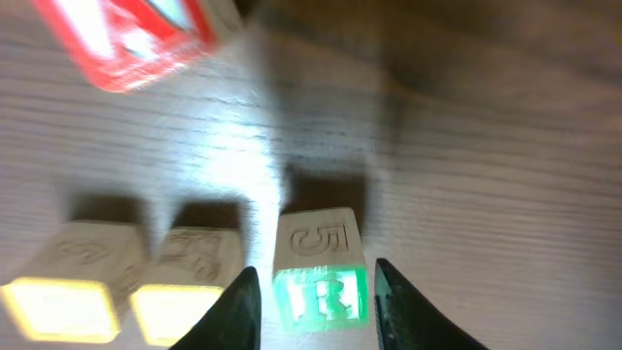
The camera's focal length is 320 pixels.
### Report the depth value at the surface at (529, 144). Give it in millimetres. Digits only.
110

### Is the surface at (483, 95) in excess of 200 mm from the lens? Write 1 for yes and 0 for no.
0

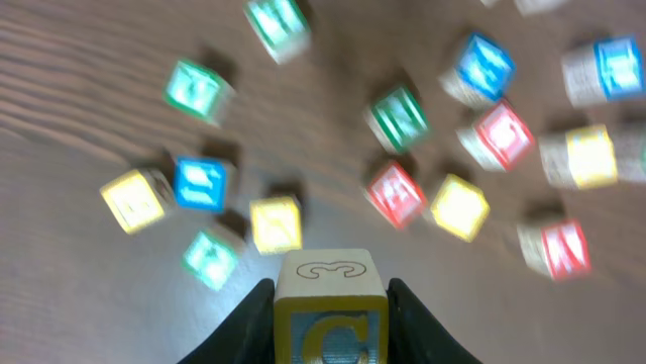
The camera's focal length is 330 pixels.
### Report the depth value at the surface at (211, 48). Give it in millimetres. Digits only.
241

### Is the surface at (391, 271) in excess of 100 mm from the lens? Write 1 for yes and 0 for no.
1

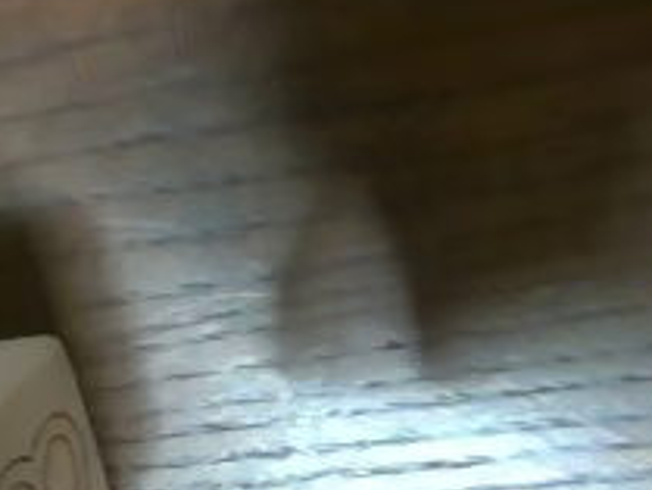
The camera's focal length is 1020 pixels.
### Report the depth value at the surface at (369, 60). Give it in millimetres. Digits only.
106

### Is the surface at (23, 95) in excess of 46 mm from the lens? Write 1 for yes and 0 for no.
1

